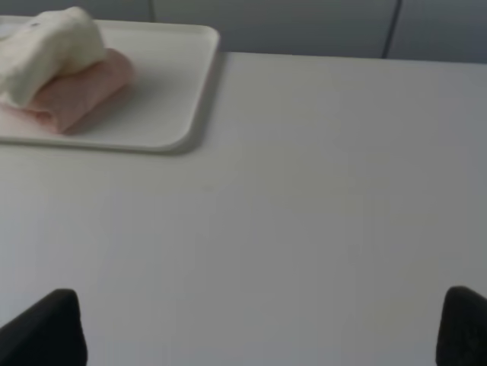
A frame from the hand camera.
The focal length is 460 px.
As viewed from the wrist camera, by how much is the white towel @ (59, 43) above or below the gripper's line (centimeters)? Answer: Up 2.7 centimetres.
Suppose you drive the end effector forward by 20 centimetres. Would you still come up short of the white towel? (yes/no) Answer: Yes.
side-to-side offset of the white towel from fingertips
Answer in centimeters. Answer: Left 19.3 centimetres.
